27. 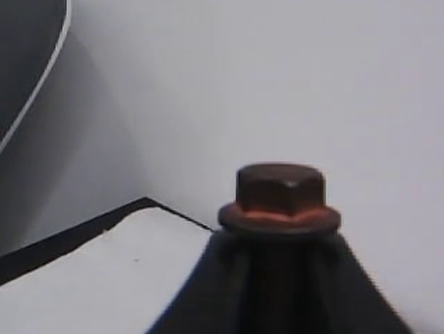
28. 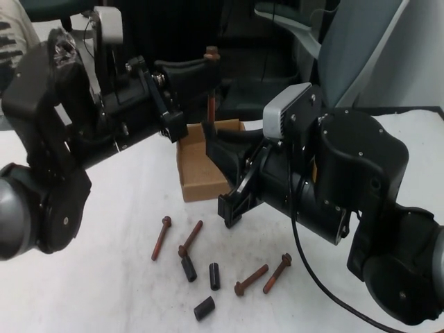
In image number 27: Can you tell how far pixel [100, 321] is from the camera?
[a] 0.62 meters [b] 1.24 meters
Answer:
a
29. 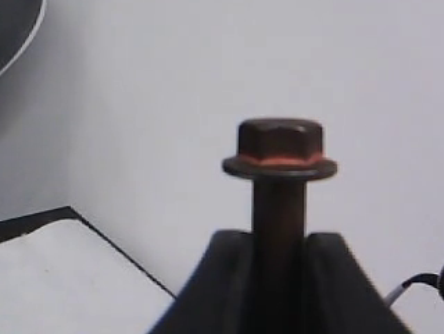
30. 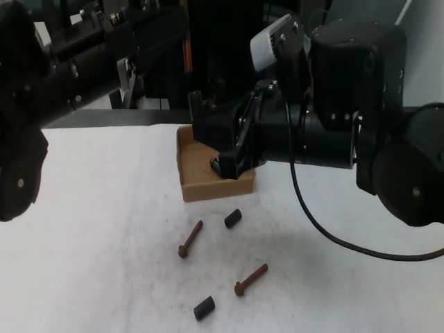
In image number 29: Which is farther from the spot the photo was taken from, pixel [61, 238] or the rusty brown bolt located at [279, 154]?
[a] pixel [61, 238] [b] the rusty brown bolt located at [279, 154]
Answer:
a
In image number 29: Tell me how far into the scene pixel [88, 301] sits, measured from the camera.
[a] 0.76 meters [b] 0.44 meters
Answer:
a
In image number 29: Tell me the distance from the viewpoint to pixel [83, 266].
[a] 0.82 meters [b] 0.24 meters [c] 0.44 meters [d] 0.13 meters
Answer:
a
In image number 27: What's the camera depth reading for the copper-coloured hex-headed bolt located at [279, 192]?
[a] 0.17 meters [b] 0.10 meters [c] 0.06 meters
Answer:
b
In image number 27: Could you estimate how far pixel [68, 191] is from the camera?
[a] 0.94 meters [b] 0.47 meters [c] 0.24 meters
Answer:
a
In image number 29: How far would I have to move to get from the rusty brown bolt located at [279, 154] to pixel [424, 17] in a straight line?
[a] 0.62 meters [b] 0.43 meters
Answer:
a
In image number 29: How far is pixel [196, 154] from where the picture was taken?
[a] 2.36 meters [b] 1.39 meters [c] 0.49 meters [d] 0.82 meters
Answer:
d
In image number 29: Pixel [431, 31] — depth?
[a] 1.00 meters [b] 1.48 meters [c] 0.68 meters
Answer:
c
